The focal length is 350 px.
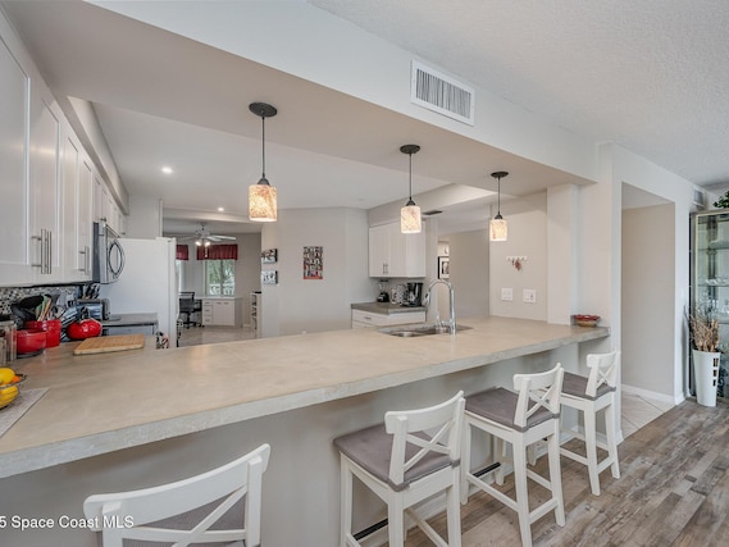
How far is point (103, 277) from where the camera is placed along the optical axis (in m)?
2.50

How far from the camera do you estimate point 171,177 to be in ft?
13.0

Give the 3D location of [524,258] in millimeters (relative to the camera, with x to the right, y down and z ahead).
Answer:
(1539, -148, 3313)

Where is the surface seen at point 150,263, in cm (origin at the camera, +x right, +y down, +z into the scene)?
(-212, -10, 348)

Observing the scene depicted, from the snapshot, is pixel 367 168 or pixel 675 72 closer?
pixel 675 72

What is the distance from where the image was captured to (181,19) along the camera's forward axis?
1.16 metres

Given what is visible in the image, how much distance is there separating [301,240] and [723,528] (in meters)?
5.33

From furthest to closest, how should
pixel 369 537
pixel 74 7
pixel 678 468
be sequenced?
pixel 678 468 → pixel 369 537 → pixel 74 7

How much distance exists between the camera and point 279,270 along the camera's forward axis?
5911 mm

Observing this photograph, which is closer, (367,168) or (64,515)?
(64,515)

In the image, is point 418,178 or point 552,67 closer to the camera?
point 552,67

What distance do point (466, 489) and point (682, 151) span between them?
3372mm

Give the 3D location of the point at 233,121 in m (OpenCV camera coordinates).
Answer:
(-0.67, -0.79, 1.80)

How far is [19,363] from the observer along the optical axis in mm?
1520

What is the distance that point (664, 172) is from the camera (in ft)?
11.5

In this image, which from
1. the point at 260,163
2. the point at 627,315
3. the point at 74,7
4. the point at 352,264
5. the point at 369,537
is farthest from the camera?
the point at 352,264

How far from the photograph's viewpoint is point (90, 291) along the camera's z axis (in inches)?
129

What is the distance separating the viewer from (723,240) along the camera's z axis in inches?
151

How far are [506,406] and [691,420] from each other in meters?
2.80

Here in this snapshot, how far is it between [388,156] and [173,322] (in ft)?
9.18

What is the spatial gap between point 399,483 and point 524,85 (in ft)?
7.15

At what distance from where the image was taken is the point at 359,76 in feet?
5.06

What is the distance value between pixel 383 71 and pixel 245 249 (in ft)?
28.3
